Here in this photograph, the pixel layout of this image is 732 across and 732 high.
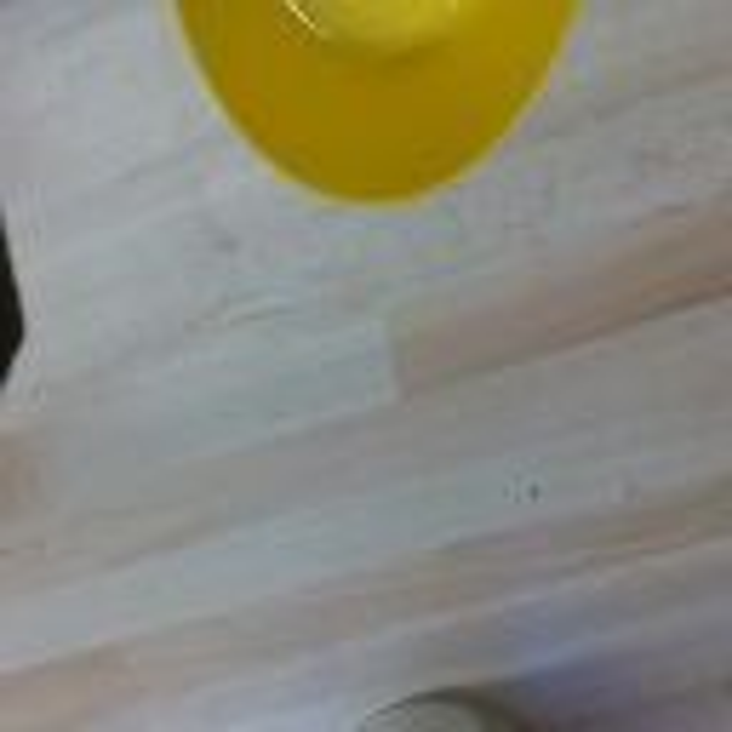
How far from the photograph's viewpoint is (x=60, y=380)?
0.980 feet

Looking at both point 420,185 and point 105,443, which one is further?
point 105,443

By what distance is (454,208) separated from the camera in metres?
0.268

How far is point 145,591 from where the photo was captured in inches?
13.93

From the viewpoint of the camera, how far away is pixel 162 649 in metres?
0.372

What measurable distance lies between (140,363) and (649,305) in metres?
0.209

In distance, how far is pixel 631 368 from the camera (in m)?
0.300

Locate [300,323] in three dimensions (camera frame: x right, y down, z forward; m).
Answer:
(-0.027, -0.013, 0.288)

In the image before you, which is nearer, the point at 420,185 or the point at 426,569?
the point at 420,185

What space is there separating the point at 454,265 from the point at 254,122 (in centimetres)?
9.5

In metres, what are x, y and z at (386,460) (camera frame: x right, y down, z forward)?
(0.009, 0.033, 0.319)

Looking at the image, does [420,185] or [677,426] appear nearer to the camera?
[420,185]

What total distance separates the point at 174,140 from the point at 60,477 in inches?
5.41

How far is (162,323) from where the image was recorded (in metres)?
0.287

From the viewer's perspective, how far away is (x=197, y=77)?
0.805 ft

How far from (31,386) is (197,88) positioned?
12.5cm

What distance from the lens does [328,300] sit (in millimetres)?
283

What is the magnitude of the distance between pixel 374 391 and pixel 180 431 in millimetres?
87

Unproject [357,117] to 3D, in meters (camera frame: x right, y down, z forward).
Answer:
(-0.003, -0.061, 0.232)

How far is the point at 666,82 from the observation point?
249 millimetres

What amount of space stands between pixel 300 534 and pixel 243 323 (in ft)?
0.301
